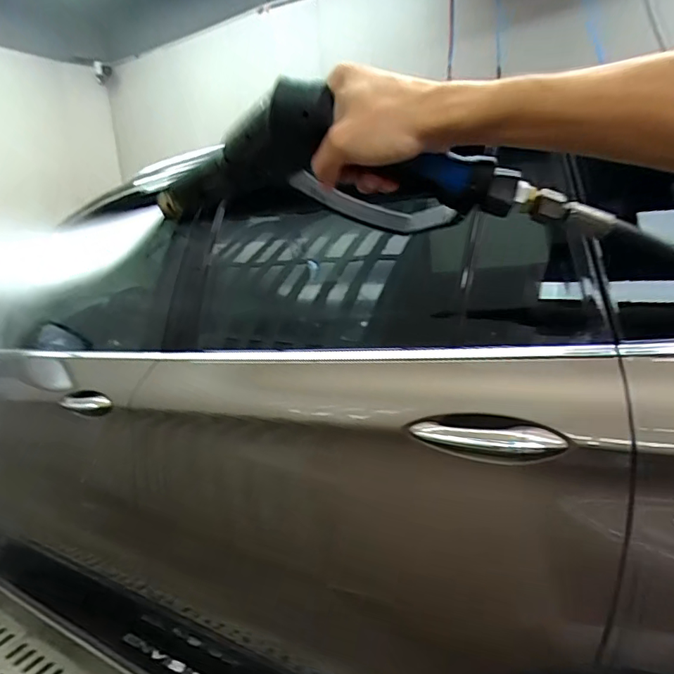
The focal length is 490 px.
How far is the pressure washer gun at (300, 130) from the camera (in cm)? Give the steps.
Edges: (160, 191), (506, 214)
Real size ≈ 32.4 cm
Size in the image = √((506 - 160)² + (214 - 191)²) = 347 px
Distance from the camera = focal length × real size / size in the image = 490 × 32.4 / 347 = 45.8 cm
